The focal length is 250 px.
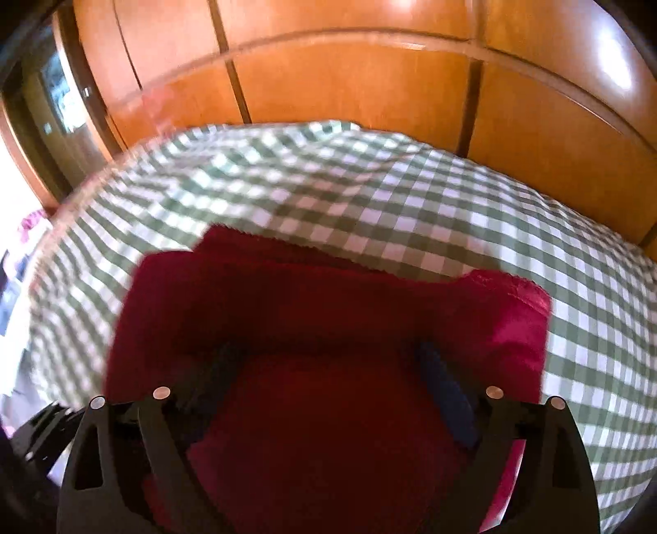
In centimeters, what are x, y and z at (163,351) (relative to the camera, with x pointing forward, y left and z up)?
(9.9, 7.8, -3.5)

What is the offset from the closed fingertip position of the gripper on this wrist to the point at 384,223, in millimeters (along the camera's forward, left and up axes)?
(57, -41, 77)

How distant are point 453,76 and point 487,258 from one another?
0.26m

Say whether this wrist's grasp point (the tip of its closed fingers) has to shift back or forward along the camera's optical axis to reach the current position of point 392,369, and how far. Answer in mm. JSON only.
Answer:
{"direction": "back", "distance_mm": 25}

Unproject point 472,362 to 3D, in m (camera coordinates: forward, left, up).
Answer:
(0.098, -0.066, -0.039)

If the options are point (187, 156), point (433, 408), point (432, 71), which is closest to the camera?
point (433, 408)

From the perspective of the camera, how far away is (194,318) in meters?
0.11

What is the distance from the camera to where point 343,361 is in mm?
109

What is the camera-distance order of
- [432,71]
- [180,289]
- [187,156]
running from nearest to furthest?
1. [180,289]
2. [432,71]
3. [187,156]

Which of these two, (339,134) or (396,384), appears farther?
(339,134)

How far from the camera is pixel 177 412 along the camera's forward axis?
2.40 inches

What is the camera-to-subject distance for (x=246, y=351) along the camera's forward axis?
0.11 m

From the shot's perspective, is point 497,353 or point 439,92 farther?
point 439,92

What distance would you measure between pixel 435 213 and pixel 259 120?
1.375 feet

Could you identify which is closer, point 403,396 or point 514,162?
point 403,396

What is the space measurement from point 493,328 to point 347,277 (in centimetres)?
7.8

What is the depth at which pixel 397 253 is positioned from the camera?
0.17 metres

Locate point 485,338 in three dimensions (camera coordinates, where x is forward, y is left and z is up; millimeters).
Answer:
(102, -75, -30)

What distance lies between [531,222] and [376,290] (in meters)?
0.17

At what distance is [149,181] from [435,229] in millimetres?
419

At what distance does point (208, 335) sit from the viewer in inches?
4.30

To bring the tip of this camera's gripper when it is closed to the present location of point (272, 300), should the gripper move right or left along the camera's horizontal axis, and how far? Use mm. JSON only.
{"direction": "left", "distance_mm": 28}

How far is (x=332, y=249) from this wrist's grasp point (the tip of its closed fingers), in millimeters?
78

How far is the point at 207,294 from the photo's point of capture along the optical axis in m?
0.11

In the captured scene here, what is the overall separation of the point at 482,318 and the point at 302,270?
93mm

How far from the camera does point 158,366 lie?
0.10 meters

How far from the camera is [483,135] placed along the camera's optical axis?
266 mm
